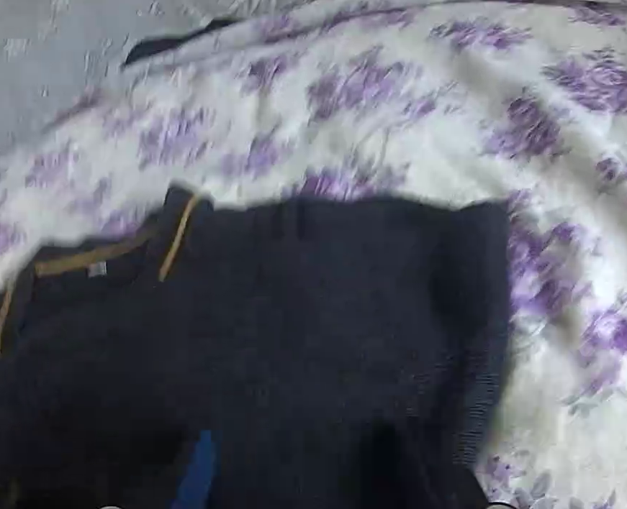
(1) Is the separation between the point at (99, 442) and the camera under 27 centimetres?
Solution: yes
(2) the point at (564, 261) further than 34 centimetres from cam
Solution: no
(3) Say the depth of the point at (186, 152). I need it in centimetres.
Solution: 31.3 centimetres
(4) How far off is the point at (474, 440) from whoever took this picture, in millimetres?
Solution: 104 millimetres
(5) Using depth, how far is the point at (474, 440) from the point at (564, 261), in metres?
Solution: 0.076 metres
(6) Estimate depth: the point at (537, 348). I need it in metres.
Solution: 0.121 metres
